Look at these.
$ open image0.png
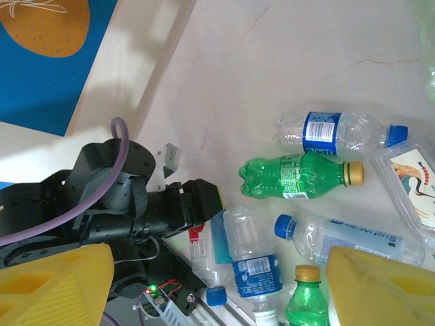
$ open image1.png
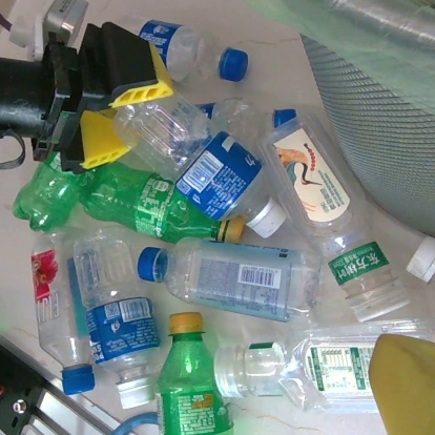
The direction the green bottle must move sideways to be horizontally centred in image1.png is right.
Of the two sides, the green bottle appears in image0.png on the right.
